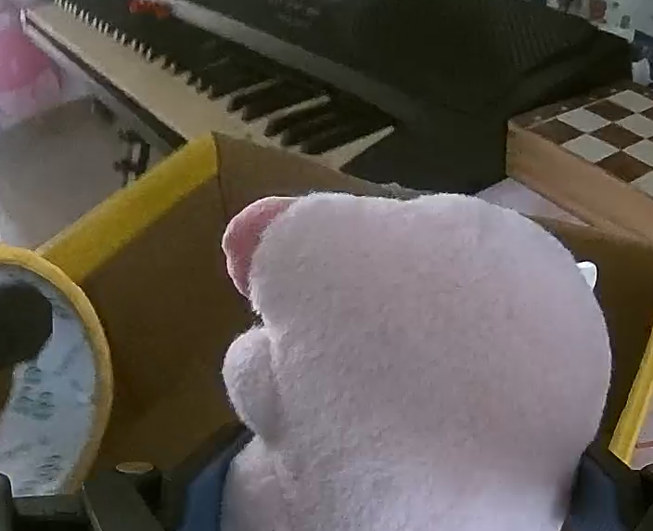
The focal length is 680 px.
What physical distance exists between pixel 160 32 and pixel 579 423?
807 millimetres

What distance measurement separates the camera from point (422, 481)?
100 mm

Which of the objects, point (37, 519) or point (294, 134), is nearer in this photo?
point (37, 519)

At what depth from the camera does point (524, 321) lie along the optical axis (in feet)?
0.339

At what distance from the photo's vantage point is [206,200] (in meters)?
0.356

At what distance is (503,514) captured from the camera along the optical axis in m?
0.100

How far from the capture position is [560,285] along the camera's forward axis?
10.8 cm

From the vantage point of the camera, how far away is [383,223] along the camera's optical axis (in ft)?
0.369

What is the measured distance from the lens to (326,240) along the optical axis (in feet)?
0.376

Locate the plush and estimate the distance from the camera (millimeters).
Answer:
[414, 397], 102 millimeters

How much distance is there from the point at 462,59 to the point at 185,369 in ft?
1.168

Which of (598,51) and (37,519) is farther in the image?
(598,51)

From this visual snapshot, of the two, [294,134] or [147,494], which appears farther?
[294,134]

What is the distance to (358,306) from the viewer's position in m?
0.108

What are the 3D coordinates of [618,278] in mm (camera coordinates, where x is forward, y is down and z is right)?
(251, 5, 112)

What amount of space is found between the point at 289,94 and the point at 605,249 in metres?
0.419

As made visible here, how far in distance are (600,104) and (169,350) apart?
0.368 metres

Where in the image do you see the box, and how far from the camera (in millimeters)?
(163, 304), 354 millimeters

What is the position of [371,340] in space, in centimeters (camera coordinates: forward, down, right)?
(10.6, 1.1, 0.7)
